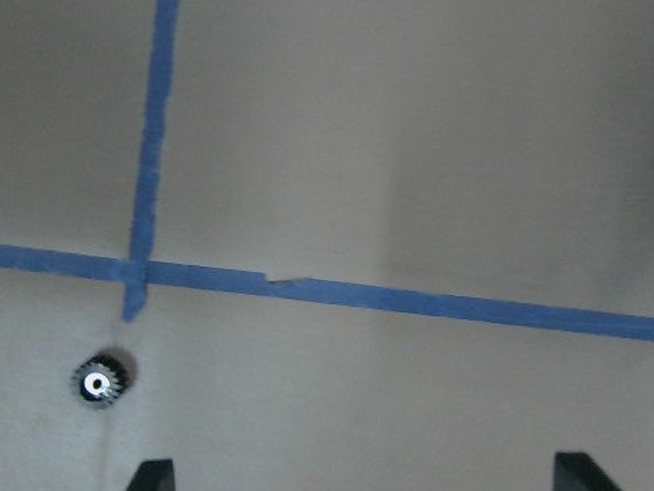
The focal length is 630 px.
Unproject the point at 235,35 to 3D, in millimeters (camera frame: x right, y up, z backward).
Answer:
(-38, 87, -260)

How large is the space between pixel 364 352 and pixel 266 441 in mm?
58

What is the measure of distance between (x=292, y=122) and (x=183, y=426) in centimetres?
14.0

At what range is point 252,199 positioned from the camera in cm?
26.6

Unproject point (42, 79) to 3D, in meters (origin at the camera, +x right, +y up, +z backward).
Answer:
(-0.120, 0.070, -0.262)

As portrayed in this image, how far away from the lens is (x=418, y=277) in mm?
269

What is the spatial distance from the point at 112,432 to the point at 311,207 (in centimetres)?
13.2

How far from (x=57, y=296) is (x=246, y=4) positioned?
14.8 cm

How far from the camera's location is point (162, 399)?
274 millimetres

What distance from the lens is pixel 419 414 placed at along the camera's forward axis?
0.274 meters

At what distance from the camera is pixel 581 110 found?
0.263 m

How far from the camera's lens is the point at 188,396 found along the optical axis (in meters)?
0.273

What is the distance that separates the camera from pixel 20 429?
10.83 inches

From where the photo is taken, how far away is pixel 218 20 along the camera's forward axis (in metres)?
0.260

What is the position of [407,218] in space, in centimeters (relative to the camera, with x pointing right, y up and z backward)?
(3.4, 1.1, -26.7)

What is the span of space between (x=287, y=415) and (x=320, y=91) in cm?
14.0

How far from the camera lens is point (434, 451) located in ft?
0.903
